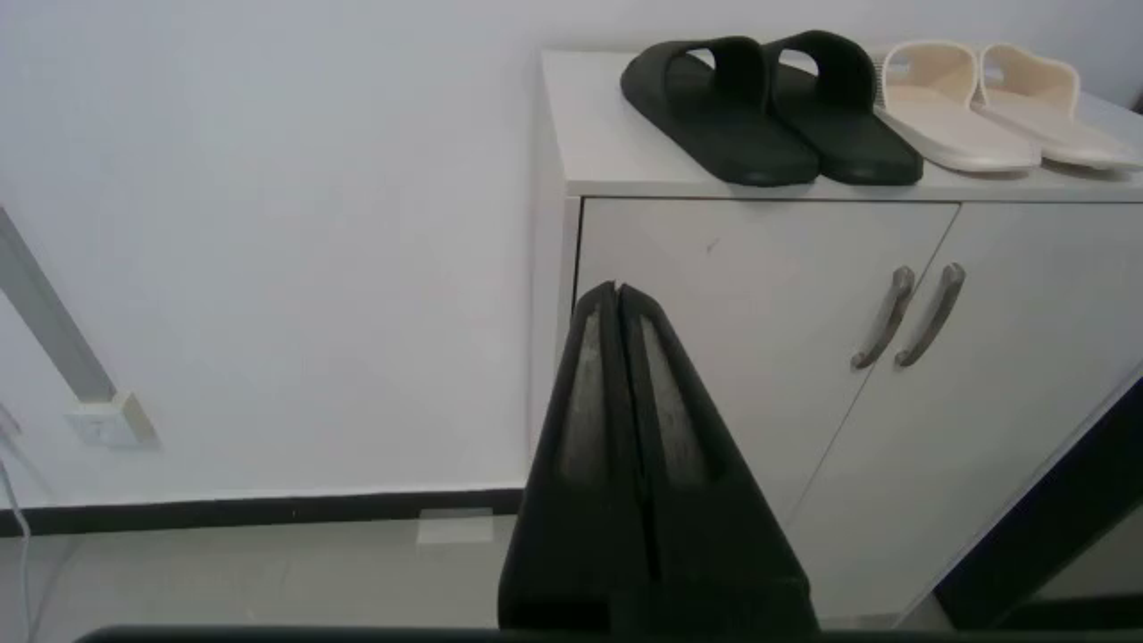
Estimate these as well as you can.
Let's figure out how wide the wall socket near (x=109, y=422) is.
2.8 inches
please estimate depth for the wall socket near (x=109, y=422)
24.0 inches
